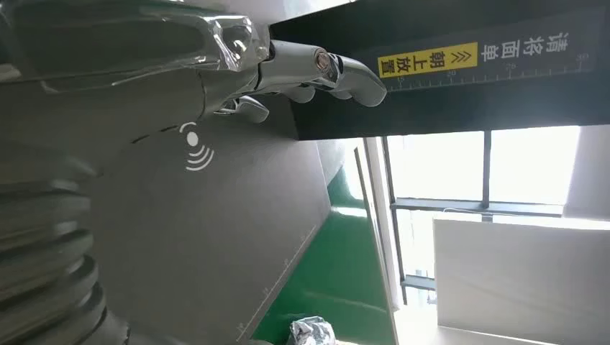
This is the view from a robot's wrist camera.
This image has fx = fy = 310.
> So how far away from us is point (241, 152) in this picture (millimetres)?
Approximately 308 millimetres.
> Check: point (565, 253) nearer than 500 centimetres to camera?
Yes.
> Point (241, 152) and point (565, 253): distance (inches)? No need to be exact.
Around 122 inches, point to point.
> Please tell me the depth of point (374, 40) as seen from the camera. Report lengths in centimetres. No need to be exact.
I'd say 31 centimetres.
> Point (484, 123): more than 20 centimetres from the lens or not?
Yes.
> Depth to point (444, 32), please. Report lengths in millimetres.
It's 276 millimetres away.
